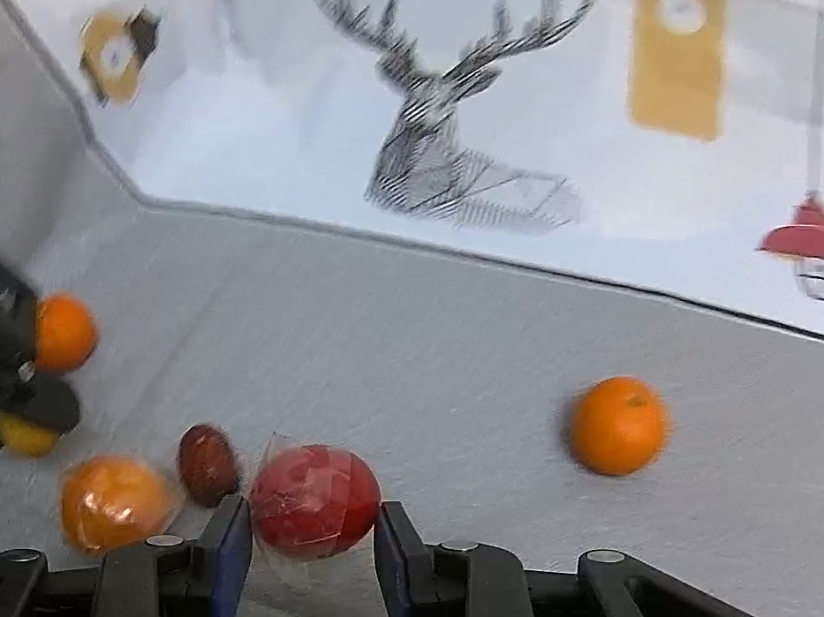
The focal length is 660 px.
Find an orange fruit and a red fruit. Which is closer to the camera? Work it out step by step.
Orange fruit: at (621, 416), depth: about 23.1 cm
Red fruit: at (317, 495), depth: about 13.9 cm
Depths: 13.9 < 23.1
Closer to the camera: red fruit
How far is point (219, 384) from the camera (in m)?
0.29
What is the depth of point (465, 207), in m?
0.36
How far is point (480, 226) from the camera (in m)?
0.35
